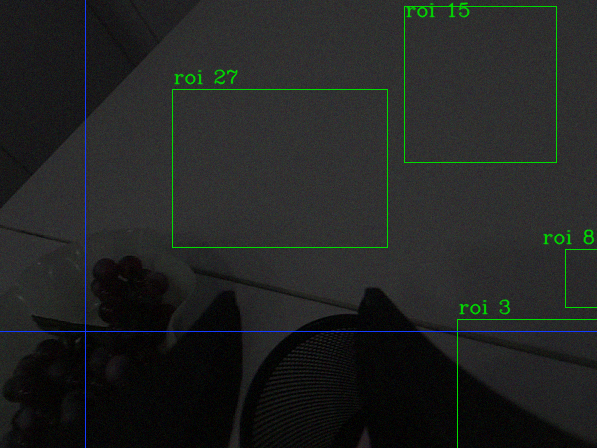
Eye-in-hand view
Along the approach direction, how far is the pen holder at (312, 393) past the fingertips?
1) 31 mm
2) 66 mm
2
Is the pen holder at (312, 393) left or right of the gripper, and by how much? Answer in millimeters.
right: 9 mm
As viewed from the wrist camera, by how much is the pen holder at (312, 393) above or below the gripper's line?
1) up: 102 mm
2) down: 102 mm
2
